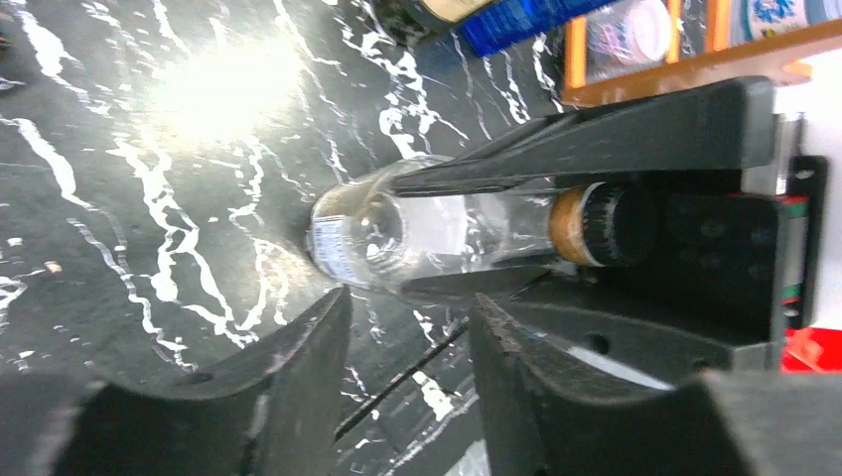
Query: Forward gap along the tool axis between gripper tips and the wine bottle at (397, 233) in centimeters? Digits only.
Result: 5
